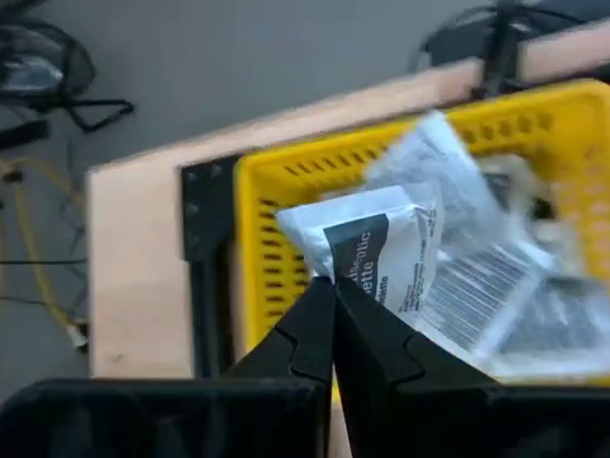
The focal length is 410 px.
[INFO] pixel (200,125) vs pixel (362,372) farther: Pixel (200,125).
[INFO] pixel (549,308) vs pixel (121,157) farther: Pixel (121,157).
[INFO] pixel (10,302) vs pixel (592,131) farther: Pixel (10,302).
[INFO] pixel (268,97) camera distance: 4.2 feet.
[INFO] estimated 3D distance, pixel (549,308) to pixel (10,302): 6.7 feet.
